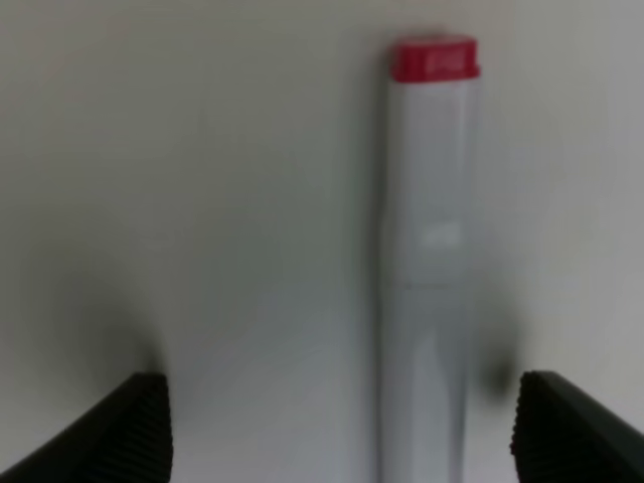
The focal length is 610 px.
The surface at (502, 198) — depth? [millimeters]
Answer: approx. 103 mm
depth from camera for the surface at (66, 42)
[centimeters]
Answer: approx. 9.1 cm
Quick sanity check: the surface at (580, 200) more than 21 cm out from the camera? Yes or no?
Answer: no
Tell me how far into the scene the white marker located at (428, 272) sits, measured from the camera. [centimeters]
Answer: approx. 10.5 cm
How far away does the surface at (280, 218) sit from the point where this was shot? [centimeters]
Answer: approx. 10.4 cm
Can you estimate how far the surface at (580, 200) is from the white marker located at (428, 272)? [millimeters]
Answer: approx. 28 mm
